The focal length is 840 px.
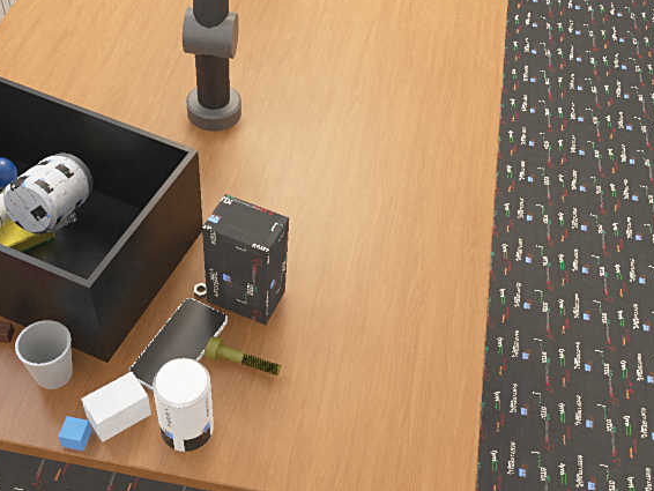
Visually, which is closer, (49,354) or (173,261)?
(49,354)

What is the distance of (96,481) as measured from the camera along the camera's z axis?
6.070 ft

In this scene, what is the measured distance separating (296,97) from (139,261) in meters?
0.517

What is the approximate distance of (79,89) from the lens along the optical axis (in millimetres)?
1458

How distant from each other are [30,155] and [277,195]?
389mm

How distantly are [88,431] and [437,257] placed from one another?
0.562 meters

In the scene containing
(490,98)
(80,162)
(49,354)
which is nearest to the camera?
(49,354)

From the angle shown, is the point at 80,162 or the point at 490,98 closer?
the point at 80,162

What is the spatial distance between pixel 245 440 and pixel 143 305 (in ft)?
0.804

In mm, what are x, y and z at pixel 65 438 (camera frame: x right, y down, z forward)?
(-318, 234, 1025)

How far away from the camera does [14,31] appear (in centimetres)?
154.4

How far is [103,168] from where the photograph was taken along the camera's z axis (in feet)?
4.120

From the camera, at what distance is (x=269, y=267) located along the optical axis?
42.73 inches

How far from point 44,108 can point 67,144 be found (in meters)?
0.067

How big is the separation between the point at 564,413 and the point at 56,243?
1.327 meters

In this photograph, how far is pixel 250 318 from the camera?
1.181m

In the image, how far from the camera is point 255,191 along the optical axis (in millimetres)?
1338

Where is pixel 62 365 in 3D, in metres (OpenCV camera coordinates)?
(-0.331, 0.151, 1.058)

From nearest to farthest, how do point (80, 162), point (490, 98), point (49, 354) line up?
point (49, 354)
point (80, 162)
point (490, 98)

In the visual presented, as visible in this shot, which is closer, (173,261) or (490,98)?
(173,261)

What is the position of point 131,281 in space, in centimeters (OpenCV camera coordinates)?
(-25.6, 4.7, 109.8)

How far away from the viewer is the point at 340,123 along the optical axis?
1.453m

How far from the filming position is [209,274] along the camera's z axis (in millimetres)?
1141
